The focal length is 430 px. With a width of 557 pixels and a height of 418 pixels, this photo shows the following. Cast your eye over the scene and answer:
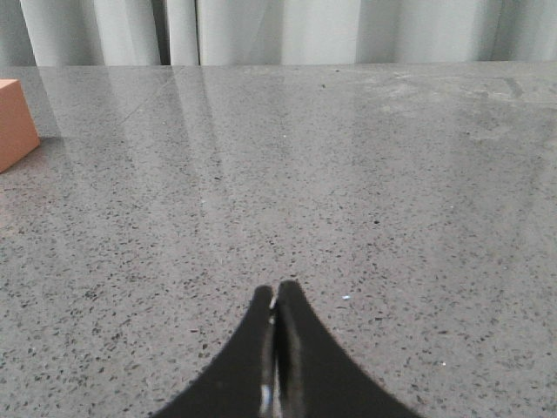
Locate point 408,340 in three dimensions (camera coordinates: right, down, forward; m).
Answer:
(0.059, 0.063, 0.191)

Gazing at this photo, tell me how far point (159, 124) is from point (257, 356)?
0.390 metres

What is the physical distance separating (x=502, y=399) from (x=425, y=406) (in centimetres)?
3.0

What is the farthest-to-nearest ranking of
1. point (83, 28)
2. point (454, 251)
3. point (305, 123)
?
point (83, 28)
point (305, 123)
point (454, 251)

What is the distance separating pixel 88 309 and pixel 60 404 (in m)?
0.052

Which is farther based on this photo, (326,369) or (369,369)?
(369,369)

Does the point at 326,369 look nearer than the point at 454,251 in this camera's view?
Yes

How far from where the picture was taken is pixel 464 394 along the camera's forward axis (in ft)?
0.551

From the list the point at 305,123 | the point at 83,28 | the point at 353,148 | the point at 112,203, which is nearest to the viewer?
the point at 112,203

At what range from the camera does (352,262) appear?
0.785 ft

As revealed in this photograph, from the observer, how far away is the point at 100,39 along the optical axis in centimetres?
65.5

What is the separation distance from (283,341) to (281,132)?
0.331 m

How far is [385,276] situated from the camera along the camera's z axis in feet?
0.749

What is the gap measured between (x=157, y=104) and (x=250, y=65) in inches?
7.82

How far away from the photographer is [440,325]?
198 millimetres

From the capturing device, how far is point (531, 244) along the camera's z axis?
249 millimetres

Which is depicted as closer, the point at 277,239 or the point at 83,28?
the point at 277,239

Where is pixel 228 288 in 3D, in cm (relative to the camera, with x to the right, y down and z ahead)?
(-2.5, 4.7, 22.3)

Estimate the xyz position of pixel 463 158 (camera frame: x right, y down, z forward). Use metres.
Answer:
(0.152, -0.033, 0.349)

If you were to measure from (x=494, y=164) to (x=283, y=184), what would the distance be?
0.550ft

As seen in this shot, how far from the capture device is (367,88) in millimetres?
523

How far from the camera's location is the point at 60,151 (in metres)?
0.382

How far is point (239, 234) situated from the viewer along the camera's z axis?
0.867 ft
